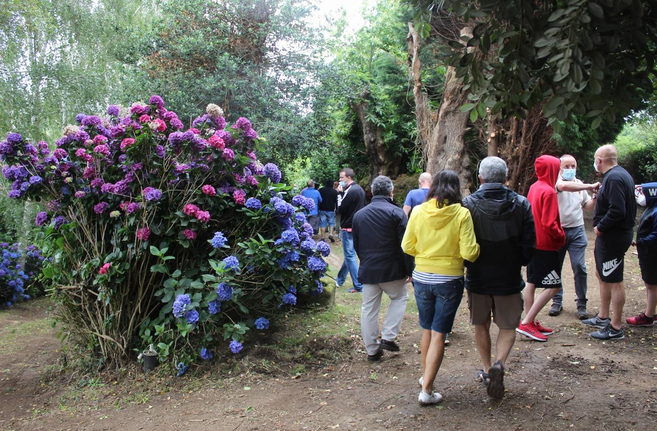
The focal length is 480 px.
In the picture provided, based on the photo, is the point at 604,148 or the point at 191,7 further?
the point at 191,7

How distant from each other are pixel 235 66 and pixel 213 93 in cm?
81

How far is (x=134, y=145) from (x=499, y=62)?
3.56 meters

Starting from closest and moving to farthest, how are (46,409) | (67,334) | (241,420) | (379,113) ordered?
1. (241,420)
2. (46,409)
3. (67,334)
4. (379,113)

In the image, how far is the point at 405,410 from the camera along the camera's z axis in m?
3.81

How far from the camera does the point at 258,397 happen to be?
435 cm

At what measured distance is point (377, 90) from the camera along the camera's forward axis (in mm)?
16328

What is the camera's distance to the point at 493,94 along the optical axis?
3.20m

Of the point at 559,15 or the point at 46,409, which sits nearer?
the point at 559,15

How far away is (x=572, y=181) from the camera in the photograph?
5.51m

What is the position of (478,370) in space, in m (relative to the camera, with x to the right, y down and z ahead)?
(1.41, 1.45, 4.52)

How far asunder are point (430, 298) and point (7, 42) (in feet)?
34.7

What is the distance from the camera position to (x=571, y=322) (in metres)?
5.80

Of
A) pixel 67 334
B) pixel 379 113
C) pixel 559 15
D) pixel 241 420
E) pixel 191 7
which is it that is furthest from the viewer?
pixel 379 113

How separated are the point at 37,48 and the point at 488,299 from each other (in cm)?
1181

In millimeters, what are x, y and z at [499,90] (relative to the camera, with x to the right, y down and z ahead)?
(1127, -824, 3188)

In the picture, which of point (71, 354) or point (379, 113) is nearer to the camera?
point (71, 354)

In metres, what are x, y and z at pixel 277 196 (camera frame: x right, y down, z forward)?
(-0.57, -0.22, 5.44)

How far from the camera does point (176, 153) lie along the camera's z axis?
510 centimetres

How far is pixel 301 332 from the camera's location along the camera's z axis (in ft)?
18.0

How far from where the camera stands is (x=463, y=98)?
8766 mm

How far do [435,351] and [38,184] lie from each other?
4.46m

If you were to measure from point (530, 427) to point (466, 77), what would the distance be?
2.43 meters
